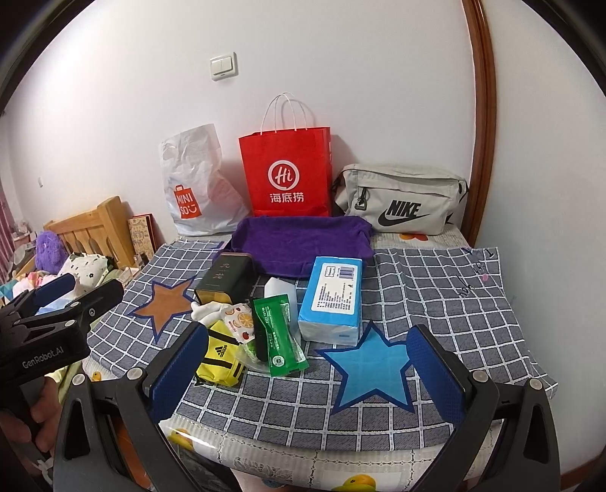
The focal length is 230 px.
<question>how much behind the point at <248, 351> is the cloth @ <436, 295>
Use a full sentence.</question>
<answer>In this image, the cloth @ <436, 295> is behind the point at <248, 351> by roughly 92 mm.</answer>
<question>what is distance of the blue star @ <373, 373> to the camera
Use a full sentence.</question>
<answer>The blue star @ <373, 373> sits 299 mm from the camera.</answer>
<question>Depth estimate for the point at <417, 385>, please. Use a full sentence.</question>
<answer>Relative to the camera, the point at <417, 385> sits at a depth of 270 mm.</answer>
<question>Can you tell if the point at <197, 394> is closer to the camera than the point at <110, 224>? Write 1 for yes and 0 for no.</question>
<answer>1</answer>
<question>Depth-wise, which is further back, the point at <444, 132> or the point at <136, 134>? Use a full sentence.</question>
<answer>Given the point at <444, 132> and the point at <136, 134>, the farther one from the lens is the point at <136, 134>.</answer>
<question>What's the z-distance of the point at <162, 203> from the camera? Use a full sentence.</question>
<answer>The camera is separated from the point at <162, 203> by 829 mm.</answer>
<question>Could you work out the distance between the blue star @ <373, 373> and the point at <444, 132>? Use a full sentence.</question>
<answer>As the crow flies, the blue star @ <373, 373> to the point at <444, 132> is 693 mm.</answer>
